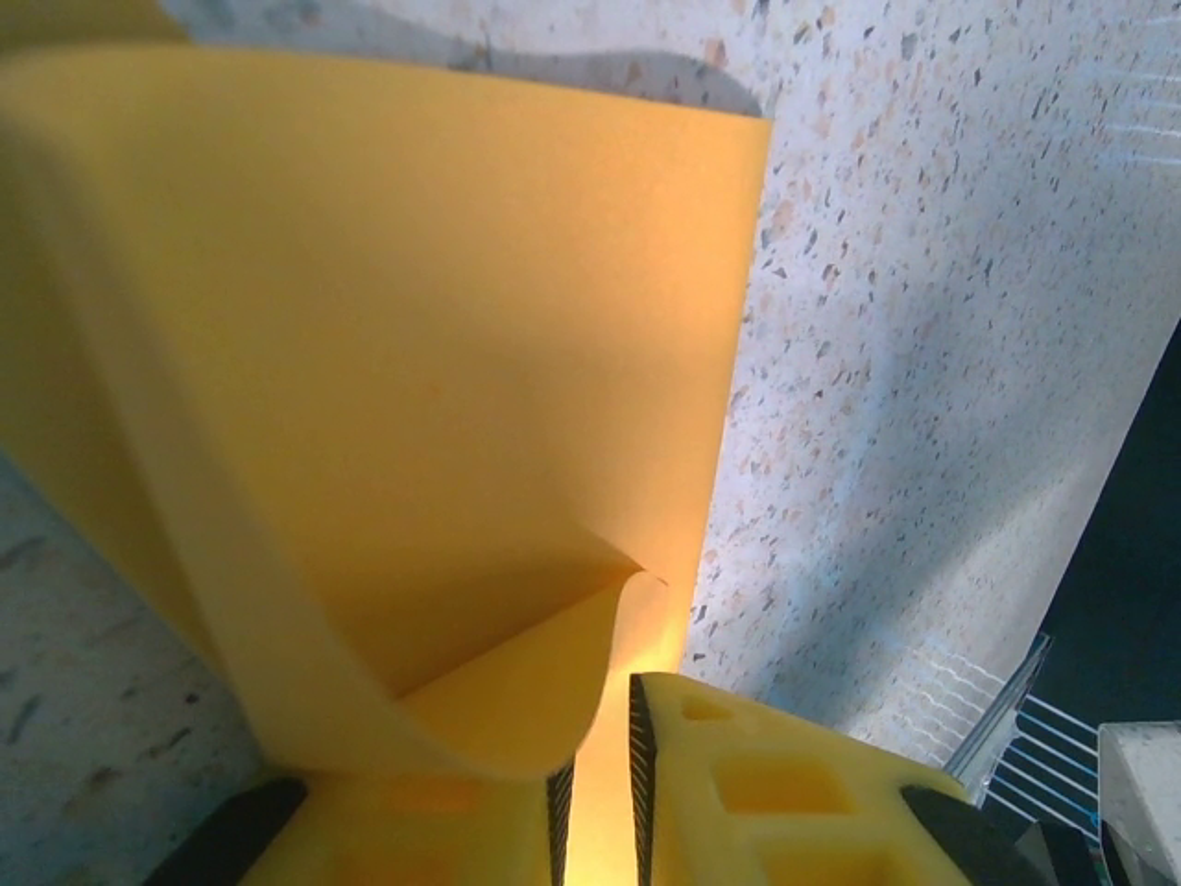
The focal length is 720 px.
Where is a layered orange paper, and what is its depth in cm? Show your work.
Pixel: (366, 349)
Edges: (278, 763), (391, 65)
Apparent span = √((391 - 278)² + (763 - 65)²) = 707 px
True span ≈ 5.9 cm
Distance from the camera = focal length × true span / apparent span = 720 × 5.9 / 707 = 6.0 cm
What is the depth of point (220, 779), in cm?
6.2
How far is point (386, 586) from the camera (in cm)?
6.6
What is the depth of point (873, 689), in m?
0.221
